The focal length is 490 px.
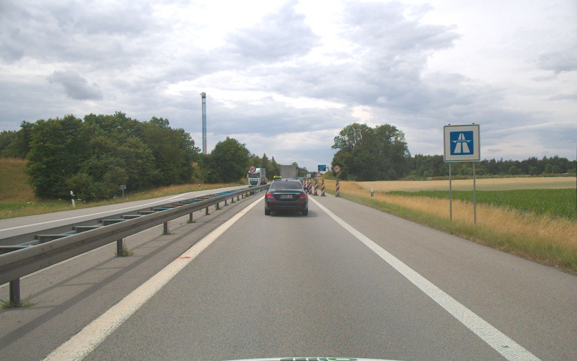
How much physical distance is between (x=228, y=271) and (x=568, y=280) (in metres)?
5.26

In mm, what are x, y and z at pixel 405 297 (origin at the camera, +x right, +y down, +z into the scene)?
(1465, 1478, 6308)

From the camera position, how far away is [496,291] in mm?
6585

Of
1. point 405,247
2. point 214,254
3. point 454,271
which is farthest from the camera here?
point 405,247

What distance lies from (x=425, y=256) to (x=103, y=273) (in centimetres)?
593

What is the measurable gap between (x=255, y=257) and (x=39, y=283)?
12.0ft

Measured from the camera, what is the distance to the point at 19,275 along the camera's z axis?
5.28 metres

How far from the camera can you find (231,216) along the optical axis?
19.1m

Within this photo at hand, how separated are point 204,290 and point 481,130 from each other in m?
12.6

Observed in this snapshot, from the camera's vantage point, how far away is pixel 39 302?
241 inches

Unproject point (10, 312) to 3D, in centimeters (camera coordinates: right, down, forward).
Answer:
(-330, 150, 566)

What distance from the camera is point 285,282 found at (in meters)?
7.07

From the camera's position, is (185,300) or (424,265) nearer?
(185,300)

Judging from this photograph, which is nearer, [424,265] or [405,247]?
[424,265]

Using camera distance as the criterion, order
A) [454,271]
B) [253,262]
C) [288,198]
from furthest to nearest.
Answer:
[288,198] → [253,262] → [454,271]

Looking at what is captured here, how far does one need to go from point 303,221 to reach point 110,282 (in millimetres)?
10618

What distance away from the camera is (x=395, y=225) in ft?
52.4

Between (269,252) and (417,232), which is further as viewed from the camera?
(417,232)

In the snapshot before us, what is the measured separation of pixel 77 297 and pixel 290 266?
11.3 feet

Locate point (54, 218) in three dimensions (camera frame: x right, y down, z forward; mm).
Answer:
(-10383, 1687, 21089)

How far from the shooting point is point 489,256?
958 centimetres

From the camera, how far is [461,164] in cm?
1769

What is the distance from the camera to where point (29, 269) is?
18.0 ft
